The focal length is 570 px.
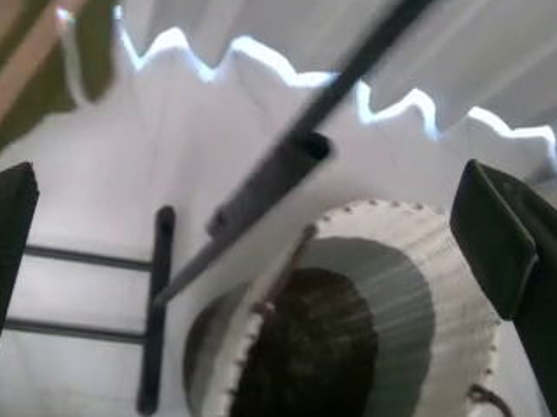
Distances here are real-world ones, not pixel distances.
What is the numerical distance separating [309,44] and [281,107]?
15.8 cm

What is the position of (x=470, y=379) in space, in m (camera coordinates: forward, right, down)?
(0.809, 0.256, 0.230)

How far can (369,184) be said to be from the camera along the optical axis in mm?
1384

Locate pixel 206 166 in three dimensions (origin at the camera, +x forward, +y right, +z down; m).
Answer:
(1.237, -0.160, -0.094)

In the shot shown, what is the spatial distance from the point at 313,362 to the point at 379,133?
60.1 cm

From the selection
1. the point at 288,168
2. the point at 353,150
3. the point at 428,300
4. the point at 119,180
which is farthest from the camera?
the point at 353,150

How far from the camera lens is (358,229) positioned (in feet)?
2.93

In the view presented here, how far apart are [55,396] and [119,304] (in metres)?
0.20

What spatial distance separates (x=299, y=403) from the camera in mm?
1106

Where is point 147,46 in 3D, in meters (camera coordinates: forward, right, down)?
(1.247, -0.297, -0.369)

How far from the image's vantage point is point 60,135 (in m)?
1.14

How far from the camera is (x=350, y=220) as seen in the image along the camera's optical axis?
2.731 ft

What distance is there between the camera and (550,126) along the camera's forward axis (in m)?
1.56

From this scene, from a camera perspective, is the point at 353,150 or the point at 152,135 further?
the point at 353,150

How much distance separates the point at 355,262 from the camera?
1030 millimetres

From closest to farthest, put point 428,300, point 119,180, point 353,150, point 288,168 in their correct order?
1. point 288,168
2. point 428,300
3. point 119,180
4. point 353,150

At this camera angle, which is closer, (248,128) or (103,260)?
(103,260)

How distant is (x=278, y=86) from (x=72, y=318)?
723mm

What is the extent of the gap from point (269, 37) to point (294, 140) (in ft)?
2.97

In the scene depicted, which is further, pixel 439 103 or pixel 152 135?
pixel 439 103

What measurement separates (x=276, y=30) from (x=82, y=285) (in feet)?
2.28

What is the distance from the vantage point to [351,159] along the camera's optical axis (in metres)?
1.39

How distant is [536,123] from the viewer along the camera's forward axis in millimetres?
1537
